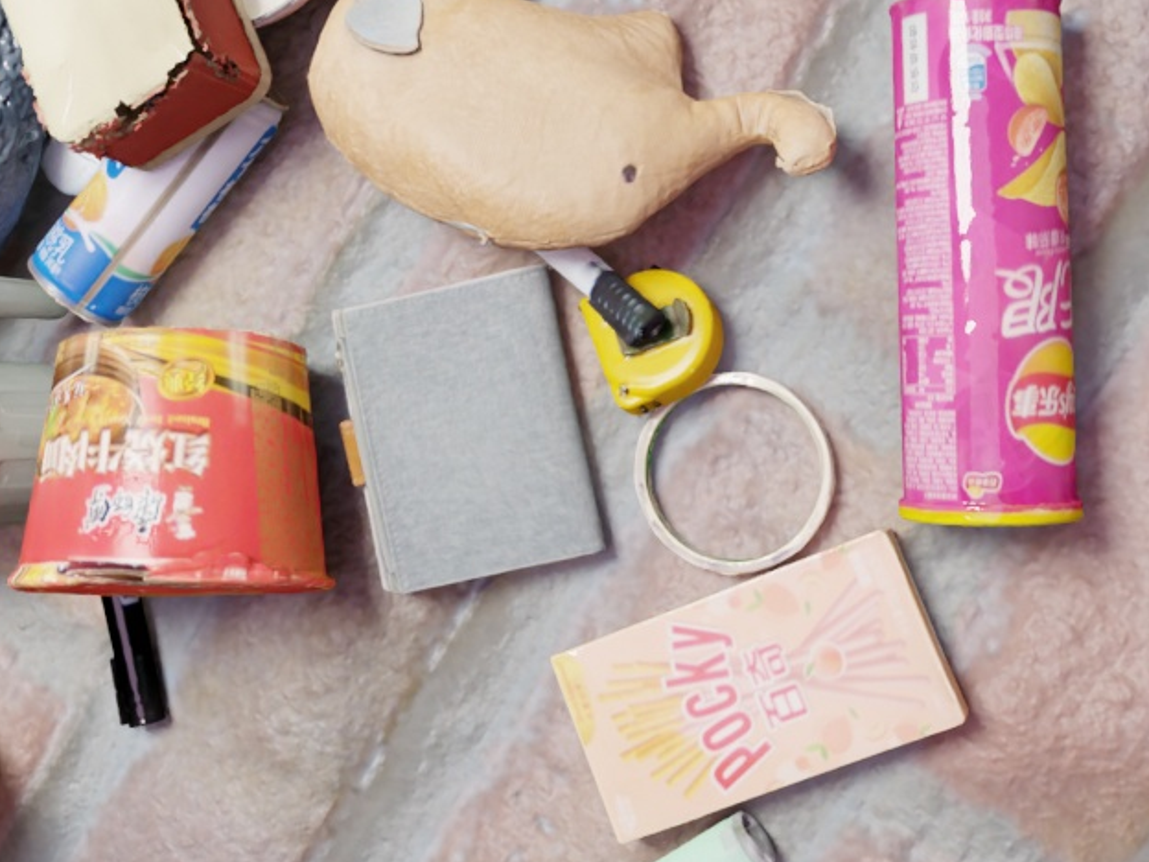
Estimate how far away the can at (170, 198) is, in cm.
79.0
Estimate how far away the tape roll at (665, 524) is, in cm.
72.8
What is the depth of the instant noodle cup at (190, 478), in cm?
74.1
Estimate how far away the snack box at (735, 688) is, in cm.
71.3
